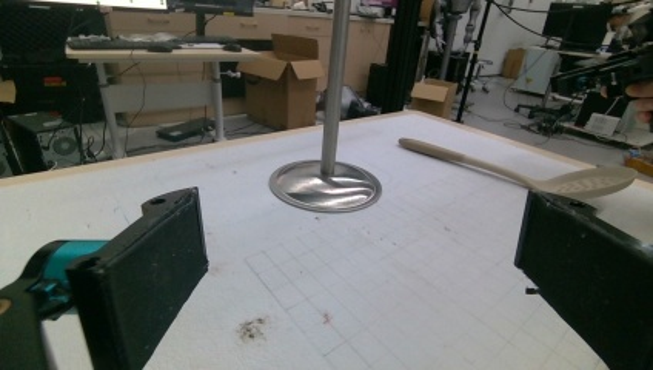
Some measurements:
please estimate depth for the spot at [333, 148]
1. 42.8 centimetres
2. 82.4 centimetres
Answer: 1
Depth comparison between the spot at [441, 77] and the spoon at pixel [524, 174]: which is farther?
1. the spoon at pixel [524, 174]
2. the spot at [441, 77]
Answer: 2
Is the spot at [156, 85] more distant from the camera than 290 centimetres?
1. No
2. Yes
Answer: 1
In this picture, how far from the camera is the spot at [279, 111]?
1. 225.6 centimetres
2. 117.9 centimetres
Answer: 1
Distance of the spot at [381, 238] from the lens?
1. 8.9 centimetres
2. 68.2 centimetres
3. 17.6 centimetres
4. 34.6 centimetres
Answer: 4
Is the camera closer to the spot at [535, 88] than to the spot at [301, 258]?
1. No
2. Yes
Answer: 1
